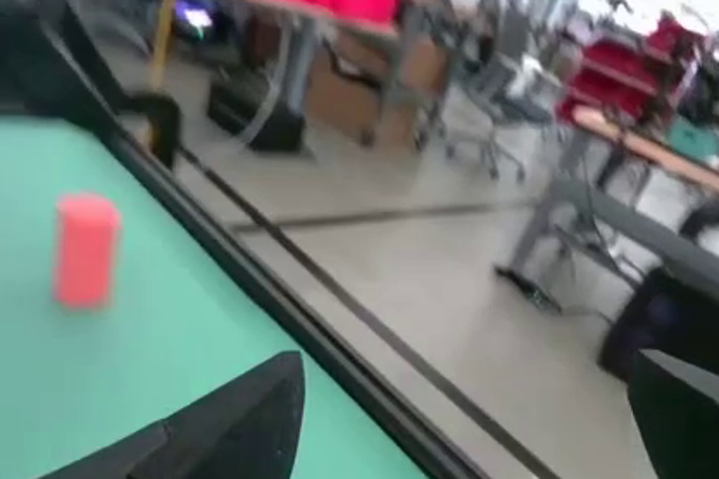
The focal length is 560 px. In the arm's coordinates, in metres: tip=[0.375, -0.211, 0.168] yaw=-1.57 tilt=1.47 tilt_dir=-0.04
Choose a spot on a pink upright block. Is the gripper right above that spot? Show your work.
Pink upright block: at (85, 250)
Going straight down, the gripper lands: below the image
Gap right in the image: about -0.164 m
Gap up in the image: about 0.193 m
Image right, in the arm's axes = (cos(yaw), sin(yaw)) = (cos(-1.57), sin(-1.57)) = (0.001, -1.000)
Image up, in the arm's axes = (-sin(yaw), cos(yaw)) = (1.000, 0.001)
Move = gap right * image right + gap up * image up = -0.164 * (0.001, -1.000) + 0.193 * (1.000, 0.001) = (0.193, 0.164) m
New position = tip + move = (0.375, -0.211) + (0.193, 0.164) = (0.568, -0.047) m
Length of the move = sqrt(0.193^2 + 0.164^2) = 0.253 m
Lined up (within 0.02 m)? 0.253 >= 0.02, so no
